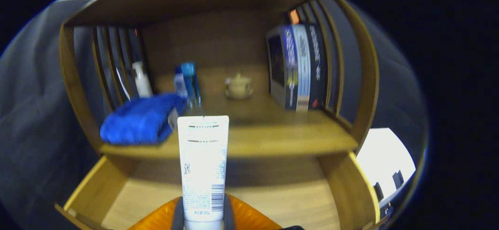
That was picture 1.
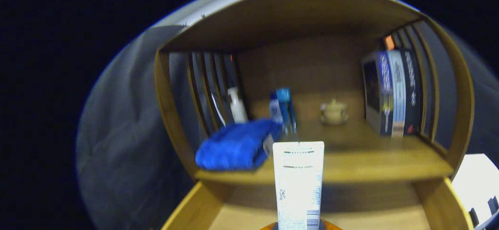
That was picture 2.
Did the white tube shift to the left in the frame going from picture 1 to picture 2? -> no
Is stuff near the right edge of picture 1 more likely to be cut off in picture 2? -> yes
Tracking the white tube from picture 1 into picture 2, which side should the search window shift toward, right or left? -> right
